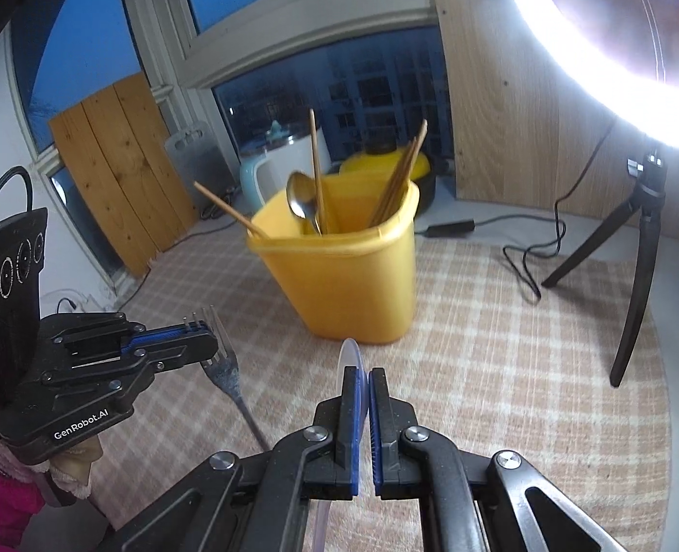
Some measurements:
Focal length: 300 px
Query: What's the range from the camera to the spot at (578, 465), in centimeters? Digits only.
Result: 14.6
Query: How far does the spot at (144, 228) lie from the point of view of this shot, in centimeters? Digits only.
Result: 58.5
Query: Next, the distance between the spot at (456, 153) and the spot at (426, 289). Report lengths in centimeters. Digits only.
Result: 25.0
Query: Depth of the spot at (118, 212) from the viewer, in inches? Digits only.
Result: 20.4
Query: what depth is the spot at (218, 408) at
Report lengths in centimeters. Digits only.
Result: 28.8
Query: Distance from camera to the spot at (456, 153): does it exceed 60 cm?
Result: no
